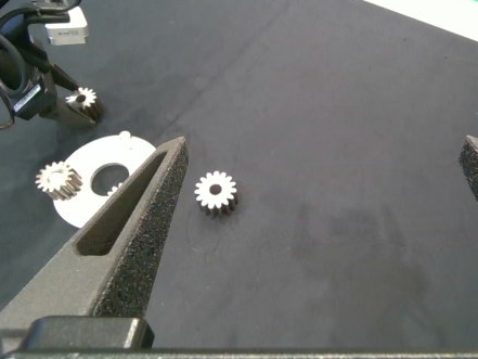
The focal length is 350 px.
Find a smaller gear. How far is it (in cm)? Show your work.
Pixel: (60, 181)
Opposite edges: (43, 168), (76, 194)
Size in the image = √((76 - 43)² + (194 - 168)²) = 42 px
True size ≈ 4.8 cm
Depth = focal length × true size / size in the image = 350 × 4.8 / 42 = 40.0 cm
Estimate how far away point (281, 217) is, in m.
0.452
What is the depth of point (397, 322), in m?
0.395
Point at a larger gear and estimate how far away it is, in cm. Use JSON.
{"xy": [81, 100], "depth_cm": 49.8}
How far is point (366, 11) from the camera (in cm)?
68.2
